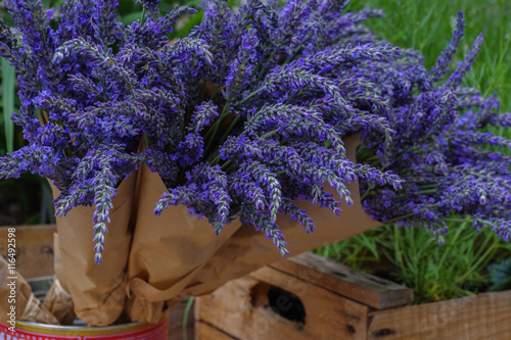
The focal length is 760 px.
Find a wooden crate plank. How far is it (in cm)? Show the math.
Location: (346, 281)
Edges: (271, 264), (412, 301)
Size in the image = √((412 - 271)² + (301 - 264)²) = 146 px
Physical size ≈ 16.0 cm
Distance = focal length · physical size / size in the image = 760 · 16.0 / 146 = 83.3 cm
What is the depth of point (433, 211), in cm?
71.3
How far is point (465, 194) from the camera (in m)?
0.682
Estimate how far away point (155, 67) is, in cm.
62.5
